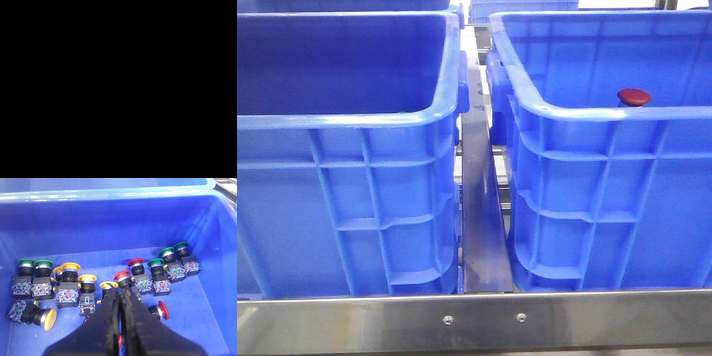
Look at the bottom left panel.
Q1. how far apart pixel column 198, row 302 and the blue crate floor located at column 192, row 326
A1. 0.054 m

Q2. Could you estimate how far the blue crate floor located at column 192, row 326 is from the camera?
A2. 0.363 m

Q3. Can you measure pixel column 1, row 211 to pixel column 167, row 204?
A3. 0.279 m

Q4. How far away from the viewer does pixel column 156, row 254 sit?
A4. 0.445 m

